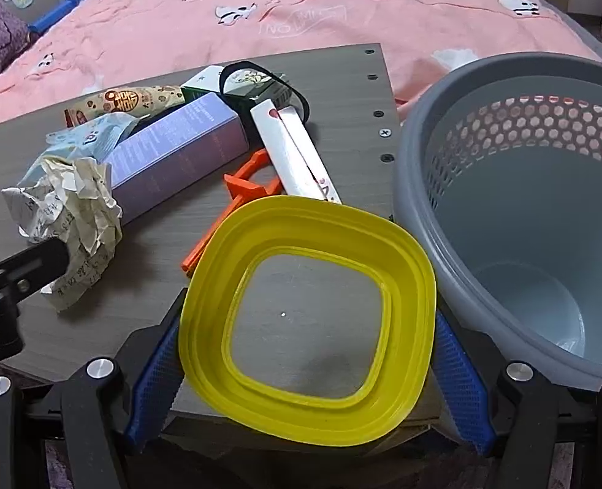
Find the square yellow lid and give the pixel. (243,242)
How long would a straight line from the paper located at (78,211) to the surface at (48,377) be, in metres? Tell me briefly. The distance is about 0.101 m.
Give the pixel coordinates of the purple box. (176,156)
